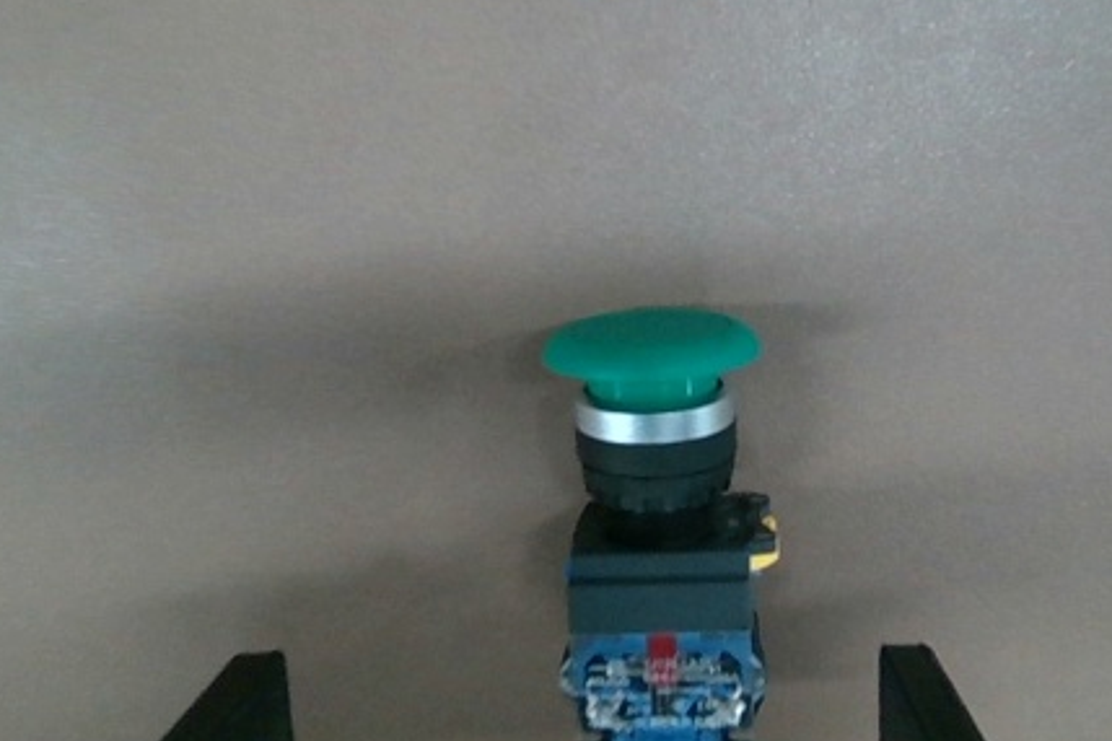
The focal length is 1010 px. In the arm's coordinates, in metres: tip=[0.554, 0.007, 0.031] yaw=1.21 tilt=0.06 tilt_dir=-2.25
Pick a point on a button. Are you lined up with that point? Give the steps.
Button: pixel (657, 555)
Going straight down, the gripper lands at: (596, 624)
Error right in the picture ≈ 0.011 m
Error up in the picture ≈ 0.013 m
Picture right, in the arm's axes = (cos(yaw), sin(yaw)) = (cos(1.21), sin(1.21)) = (0.353, 0.936)
Picture up, in the arm's axes = (-sin(yaw), cos(yaw)) = (-0.936, 0.353)
Move = error right × picture right + error up × picture up = 0.011 × (0.353, 0.936) + 0.013 × (-0.936, 0.353) = (-0.008, 0.015) m
New position = tip + move = (0.554, 0.007) + (-0.008, 0.015) = (0.546, 0.022) m
Distance to move = √((-0.008)² + 0.015²) = 0.017 m
Lined up (within 0.02 m)? 0.017 < 0.02, so yes
